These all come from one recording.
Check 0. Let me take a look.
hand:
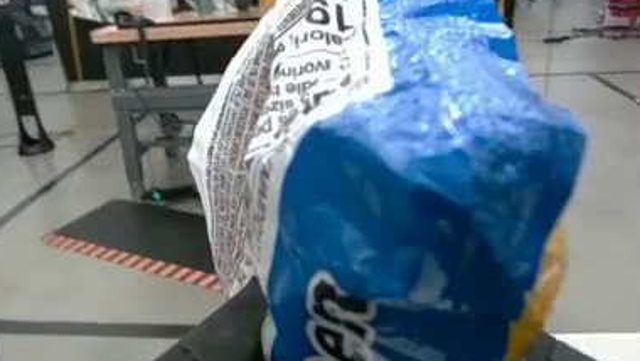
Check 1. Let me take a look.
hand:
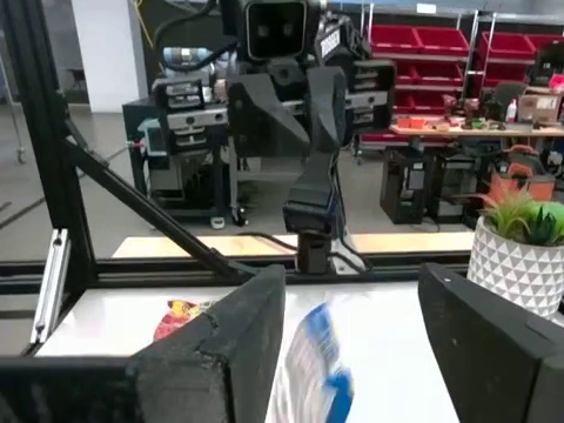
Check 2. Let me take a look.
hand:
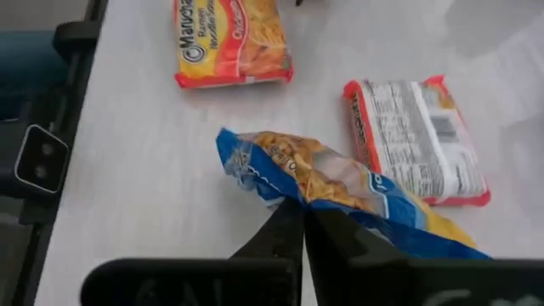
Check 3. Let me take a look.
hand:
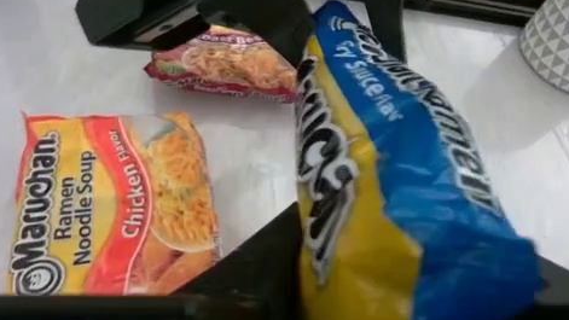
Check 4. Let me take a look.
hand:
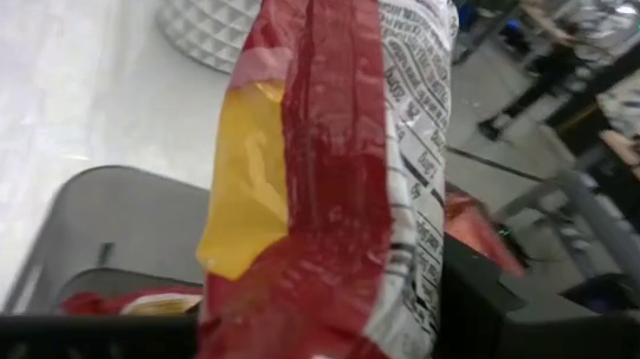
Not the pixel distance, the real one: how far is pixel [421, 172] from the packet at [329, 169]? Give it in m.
approx 0.02 m
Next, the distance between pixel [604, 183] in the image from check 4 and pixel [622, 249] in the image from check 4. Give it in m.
Looks like 0.40 m.
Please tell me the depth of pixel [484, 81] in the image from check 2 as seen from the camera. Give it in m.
It's 0.34 m away.
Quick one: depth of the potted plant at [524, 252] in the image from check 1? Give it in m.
I'd say 0.47 m.
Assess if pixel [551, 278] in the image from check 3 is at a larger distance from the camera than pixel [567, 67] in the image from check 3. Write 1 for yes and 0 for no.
0
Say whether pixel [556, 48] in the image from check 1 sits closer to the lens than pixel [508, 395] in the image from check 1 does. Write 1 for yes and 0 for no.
0
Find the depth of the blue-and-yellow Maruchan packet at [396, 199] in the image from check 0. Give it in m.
0.06 m.
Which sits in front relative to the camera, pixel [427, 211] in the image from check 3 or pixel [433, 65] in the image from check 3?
pixel [427, 211] in the image from check 3
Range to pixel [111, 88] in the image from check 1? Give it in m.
Its depth is about 5.21 m.
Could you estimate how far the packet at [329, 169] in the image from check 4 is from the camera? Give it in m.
Approximately 0.07 m.
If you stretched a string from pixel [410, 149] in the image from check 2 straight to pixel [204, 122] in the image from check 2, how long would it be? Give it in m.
~0.19 m
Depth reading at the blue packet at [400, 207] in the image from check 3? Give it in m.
Around 0.06 m.
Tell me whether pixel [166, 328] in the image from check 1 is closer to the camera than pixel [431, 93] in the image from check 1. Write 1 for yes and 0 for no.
1
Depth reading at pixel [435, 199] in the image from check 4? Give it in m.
Looks like 0.07 m.
